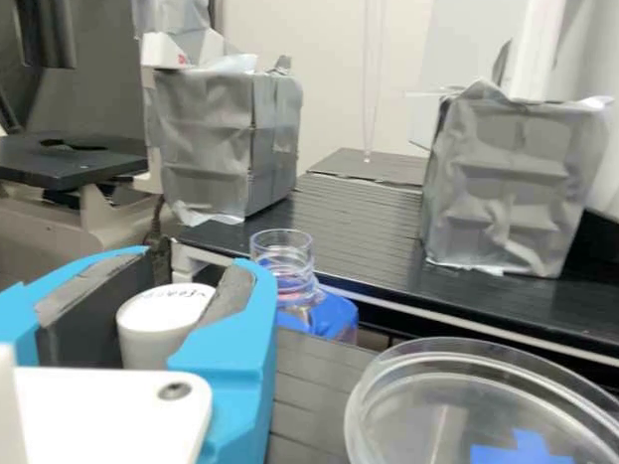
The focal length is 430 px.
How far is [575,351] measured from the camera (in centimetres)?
22.7

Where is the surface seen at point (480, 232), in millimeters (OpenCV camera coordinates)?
(115, 0, 291)

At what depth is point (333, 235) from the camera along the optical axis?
1.122 feet

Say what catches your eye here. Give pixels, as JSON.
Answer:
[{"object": "white cap", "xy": [160, 327]}]

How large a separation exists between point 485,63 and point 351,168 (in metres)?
0.241

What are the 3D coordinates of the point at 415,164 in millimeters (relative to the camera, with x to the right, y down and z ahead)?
(166, -105, 673)

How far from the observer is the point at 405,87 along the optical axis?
3.605 feet

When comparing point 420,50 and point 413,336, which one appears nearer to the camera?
point 413,336

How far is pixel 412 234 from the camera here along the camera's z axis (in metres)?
0.357

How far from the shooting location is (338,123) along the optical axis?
1.181m

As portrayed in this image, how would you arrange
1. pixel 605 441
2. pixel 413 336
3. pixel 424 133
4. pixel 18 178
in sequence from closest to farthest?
pixel 605 441
pixel 413 336
pixel 18 178
pixel 424 133

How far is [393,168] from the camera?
0.633 metres

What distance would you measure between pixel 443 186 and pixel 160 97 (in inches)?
9.14

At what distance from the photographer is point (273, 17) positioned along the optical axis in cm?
115.9

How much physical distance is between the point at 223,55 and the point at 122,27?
0.886 metres

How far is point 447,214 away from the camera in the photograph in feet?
0.954

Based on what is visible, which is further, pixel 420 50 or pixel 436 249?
pixel 420 50

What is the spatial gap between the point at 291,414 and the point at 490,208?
0.650 feet
